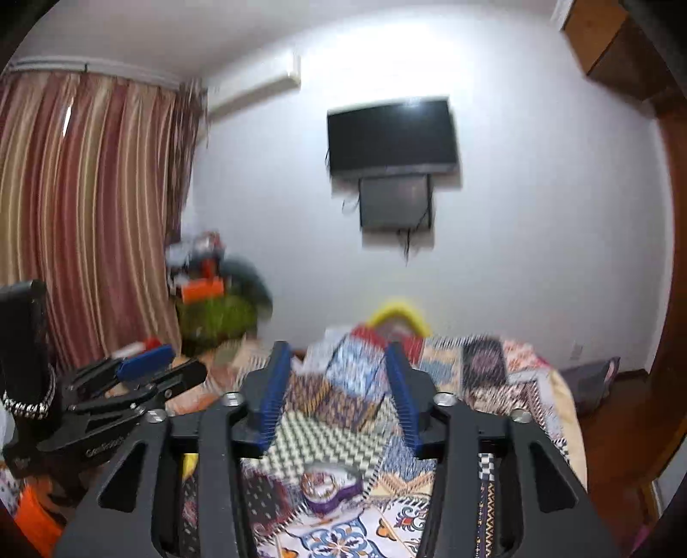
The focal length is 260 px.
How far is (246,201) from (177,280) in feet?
2.477

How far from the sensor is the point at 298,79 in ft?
4.631

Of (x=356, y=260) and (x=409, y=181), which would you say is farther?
(x=356, y=260)

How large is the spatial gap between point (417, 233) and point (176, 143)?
6.513ft

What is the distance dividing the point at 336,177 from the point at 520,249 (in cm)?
111.5

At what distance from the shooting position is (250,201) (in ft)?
5.876

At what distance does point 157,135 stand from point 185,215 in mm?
751

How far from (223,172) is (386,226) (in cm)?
137.9

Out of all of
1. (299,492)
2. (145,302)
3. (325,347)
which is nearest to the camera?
(299,492)

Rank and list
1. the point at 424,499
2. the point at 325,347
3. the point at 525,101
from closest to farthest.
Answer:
the point at 424,499
the point at 325,347
the point at 525,101

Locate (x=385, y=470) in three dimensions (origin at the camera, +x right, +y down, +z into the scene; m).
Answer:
(0.088, 0.324, 0.372)

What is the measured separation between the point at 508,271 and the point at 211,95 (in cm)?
252.3

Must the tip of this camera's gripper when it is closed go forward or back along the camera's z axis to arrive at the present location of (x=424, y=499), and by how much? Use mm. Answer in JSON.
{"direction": "forward", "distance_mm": 146}

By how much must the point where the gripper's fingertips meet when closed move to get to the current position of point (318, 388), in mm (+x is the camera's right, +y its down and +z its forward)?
(-43, 231, 511)

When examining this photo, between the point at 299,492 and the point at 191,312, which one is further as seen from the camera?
the point at 191,312

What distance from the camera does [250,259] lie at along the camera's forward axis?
6.168 feet

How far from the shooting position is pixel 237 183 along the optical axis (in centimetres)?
181.1

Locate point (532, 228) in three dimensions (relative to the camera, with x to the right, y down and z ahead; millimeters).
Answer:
(1068, -299, 1122)

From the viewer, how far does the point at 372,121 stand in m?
1.287

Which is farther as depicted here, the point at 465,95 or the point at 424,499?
the point at 465,95

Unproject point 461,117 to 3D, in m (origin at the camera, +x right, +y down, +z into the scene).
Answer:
(0.704, -0.924, 1.141)

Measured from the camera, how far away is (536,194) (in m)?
1.070

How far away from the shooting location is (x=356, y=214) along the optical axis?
1.516 meters

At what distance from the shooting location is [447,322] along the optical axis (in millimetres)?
1427

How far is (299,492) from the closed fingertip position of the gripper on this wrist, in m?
0.385

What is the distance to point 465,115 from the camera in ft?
3.698

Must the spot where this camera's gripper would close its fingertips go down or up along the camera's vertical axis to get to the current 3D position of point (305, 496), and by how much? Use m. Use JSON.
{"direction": "down", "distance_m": 0.291}
